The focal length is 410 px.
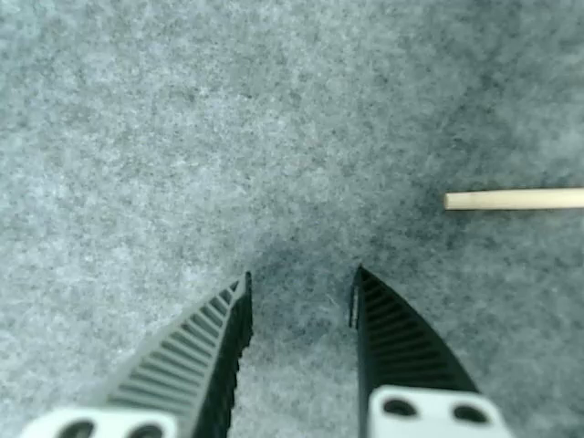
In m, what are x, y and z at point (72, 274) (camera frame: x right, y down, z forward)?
(-0.081, 0.023, 0.162)

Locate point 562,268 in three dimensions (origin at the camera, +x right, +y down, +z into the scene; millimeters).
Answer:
(97, 19, 145)

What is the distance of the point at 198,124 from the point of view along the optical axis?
14.4 cm

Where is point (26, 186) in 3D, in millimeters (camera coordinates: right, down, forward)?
(-95, -10, 155)

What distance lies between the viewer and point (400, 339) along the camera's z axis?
0.10 meters

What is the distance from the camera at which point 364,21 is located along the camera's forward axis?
0.13 meters

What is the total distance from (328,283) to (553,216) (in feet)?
0.26

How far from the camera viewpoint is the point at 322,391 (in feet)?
0.54

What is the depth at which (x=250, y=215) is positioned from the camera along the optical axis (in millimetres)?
150

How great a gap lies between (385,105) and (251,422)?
0.13m

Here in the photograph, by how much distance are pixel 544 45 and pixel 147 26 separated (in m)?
0.13

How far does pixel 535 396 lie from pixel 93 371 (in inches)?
6.84

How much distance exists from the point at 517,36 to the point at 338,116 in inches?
2.38

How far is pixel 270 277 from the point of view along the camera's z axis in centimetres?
15.5

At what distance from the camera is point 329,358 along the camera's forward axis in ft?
0.53

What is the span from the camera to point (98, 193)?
15.3cm

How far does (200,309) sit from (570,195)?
121mm

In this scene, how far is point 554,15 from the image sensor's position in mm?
128
